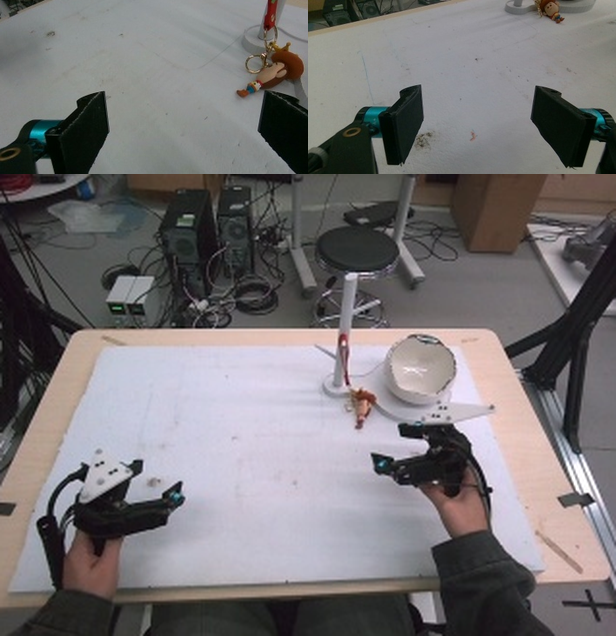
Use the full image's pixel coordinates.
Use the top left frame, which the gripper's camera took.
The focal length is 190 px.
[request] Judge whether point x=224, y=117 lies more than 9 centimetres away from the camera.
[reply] yes
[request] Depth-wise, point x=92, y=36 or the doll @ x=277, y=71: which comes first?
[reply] the doll @ x=277, y=71
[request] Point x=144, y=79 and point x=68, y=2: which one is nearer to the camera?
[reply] point x=144, y=79
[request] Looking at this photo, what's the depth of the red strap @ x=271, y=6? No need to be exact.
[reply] approximately 20 centimetres
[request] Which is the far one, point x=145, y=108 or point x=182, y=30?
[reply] point x=182, y=30
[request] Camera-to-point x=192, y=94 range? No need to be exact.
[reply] approximately 23 centimetres
